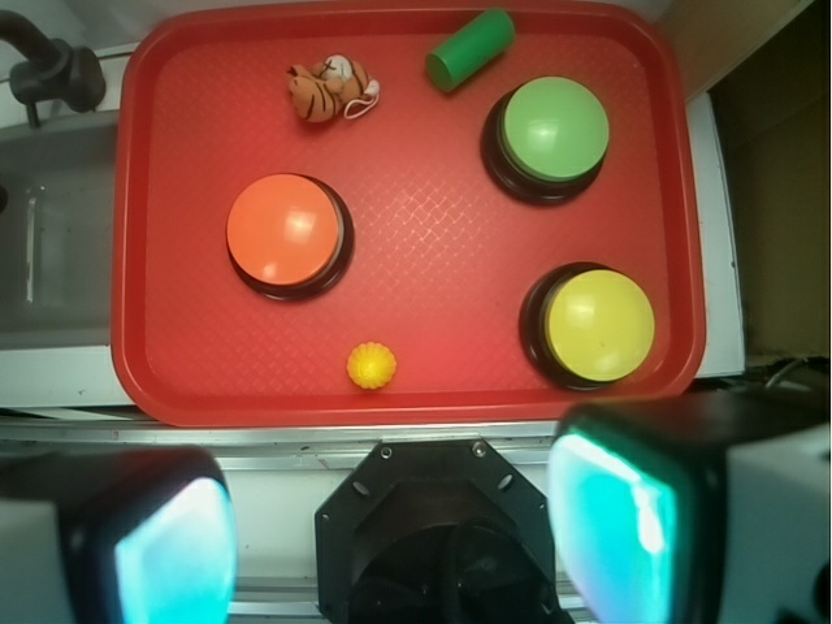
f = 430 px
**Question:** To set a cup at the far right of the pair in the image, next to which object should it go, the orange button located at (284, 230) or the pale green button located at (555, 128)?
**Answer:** the pale green button

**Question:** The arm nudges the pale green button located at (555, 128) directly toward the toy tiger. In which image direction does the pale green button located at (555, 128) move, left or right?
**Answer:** left

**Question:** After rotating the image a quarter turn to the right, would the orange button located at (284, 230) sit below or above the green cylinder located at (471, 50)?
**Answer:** above

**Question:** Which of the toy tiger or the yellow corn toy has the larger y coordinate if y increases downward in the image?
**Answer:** the yellow corn toy

